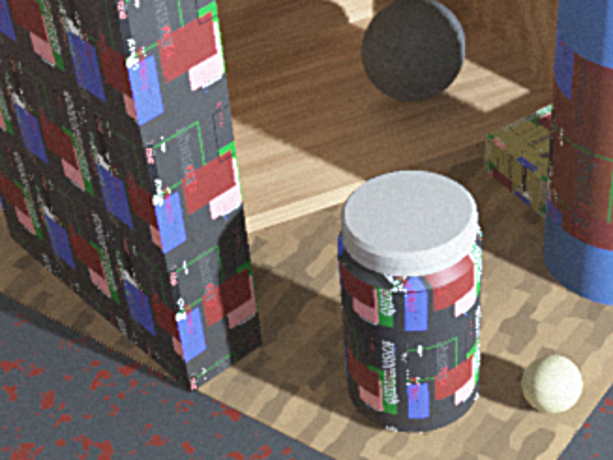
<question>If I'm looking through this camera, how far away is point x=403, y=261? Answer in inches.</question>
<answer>24.8 inches.</answer>
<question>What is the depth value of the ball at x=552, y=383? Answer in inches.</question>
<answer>27.4 inches.</answer>
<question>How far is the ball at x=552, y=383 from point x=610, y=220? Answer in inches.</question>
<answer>3.8 inches.</answer>
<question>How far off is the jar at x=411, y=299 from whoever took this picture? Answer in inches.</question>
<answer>25.2 inches.</answer>
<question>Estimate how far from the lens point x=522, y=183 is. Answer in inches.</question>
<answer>32.9 inches.</answer>
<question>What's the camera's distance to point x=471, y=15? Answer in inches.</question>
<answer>38.6 inches.</answer>
